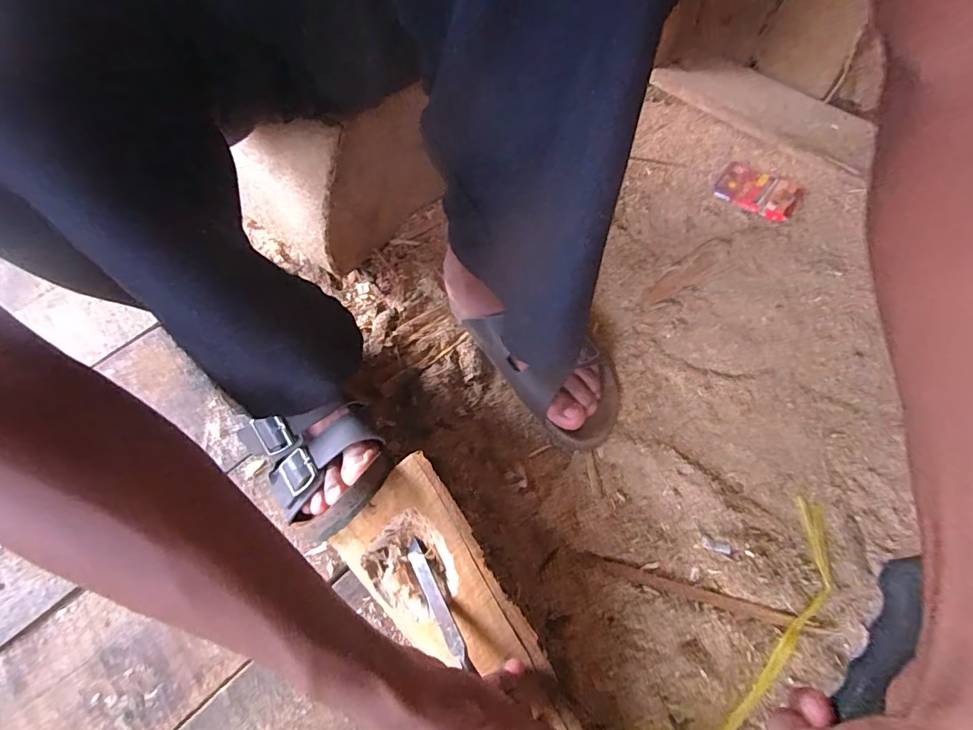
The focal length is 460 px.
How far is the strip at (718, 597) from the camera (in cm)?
38.1
